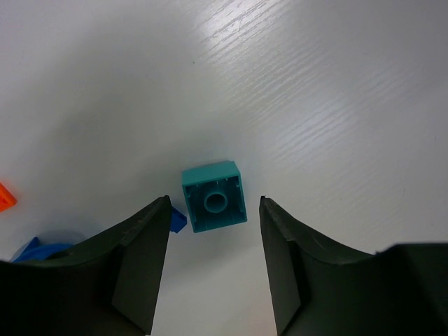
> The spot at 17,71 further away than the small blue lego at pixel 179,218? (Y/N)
N
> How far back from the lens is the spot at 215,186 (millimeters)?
151 millimeters
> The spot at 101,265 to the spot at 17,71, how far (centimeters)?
11.9 centimeters
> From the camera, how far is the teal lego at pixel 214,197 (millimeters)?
156 millimeters
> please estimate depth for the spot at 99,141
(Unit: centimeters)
15.0 centimeters
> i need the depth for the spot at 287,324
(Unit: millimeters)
87 millimeters
